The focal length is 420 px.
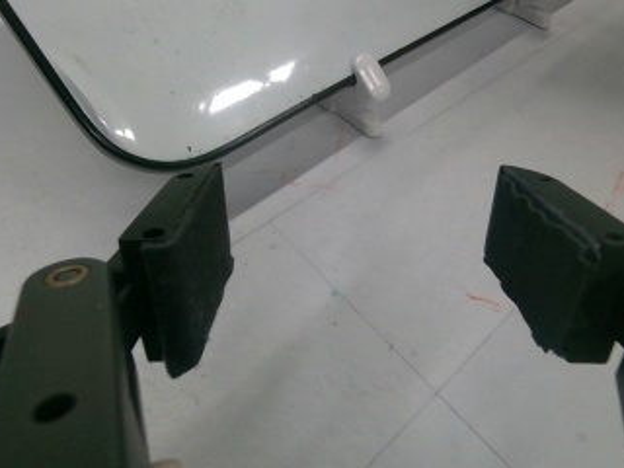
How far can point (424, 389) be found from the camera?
0.139 m

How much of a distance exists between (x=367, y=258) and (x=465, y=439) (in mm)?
72

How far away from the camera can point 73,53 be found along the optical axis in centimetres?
13.8

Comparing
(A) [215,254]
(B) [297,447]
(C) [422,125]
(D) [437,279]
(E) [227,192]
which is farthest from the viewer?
(C) [422,125]

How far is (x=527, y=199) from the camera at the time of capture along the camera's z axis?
0.090 metres

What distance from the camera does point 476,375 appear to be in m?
0.143

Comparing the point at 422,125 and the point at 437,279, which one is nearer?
the point at 437,279

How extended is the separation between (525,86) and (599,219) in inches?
7.65

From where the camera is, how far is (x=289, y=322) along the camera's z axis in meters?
0.152

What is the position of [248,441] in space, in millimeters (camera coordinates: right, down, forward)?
(-19, 63, 129)

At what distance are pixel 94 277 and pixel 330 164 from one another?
13.8 cm

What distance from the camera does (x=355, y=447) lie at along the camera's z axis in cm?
12.8

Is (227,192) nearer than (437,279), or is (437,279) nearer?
(437,279)

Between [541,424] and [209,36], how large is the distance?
17.8 centimetres

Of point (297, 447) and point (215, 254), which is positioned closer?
point (215, 254)

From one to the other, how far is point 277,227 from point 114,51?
0.279 feet

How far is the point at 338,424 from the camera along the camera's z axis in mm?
132

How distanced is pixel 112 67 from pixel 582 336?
154mm

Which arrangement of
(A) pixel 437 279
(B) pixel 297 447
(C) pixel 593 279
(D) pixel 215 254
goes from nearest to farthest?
1. (C) pixel 593 279
2. (D) pixel 215 254
3. (B) pixel 297 447
4. (A) pixel 437 279

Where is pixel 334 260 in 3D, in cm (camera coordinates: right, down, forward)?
(0.9, 1.0, 16.8)

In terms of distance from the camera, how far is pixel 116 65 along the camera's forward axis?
14.4cm

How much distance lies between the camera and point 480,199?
0.189 m

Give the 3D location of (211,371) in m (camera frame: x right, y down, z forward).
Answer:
(-0.033, 0.046, 0.141)
